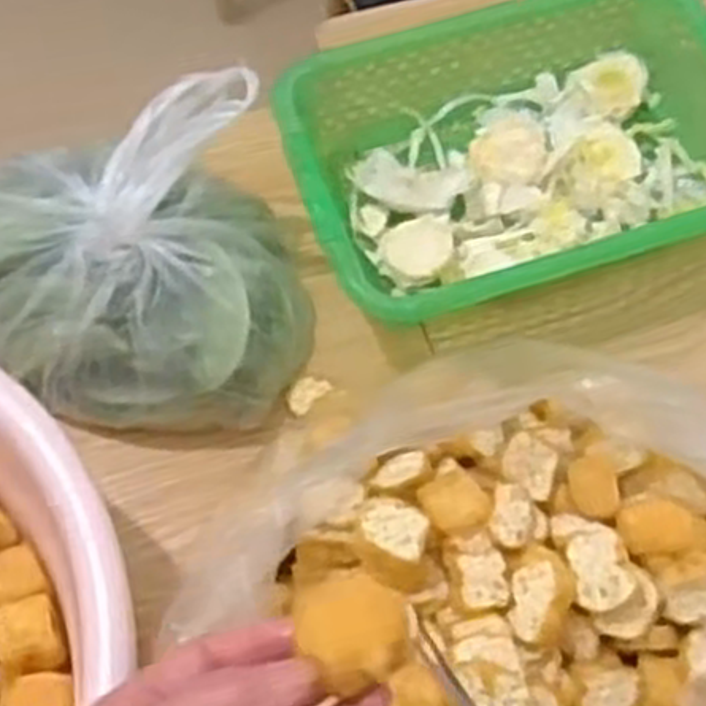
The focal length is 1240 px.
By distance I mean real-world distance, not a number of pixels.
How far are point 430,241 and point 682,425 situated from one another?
0.195 m

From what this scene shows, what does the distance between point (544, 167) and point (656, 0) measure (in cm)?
13.0

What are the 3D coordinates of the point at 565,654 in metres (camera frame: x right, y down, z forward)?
(0.095, 0.133, 0.575)

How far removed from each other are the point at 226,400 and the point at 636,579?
225mm

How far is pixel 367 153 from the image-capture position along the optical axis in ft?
2.444

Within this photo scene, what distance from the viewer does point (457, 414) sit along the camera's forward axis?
0.609 meters

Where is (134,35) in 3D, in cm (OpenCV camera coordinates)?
(-37.9, -54.9, 209.2)

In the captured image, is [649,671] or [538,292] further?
[538,292]

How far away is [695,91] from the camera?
0.760 m

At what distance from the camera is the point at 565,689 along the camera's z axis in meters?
0.568

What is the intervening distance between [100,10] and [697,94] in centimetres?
152.0

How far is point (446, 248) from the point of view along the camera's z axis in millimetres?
707

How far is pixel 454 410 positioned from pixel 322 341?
0.124m

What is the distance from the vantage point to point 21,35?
2010 millimetres

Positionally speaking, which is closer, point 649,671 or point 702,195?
point 649,671

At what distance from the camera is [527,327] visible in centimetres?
71.3

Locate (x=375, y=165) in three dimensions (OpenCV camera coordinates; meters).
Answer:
(0.014, -0.113, 0.737)

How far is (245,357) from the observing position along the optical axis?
657 mm

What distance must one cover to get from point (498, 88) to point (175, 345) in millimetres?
273

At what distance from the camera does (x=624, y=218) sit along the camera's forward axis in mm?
726
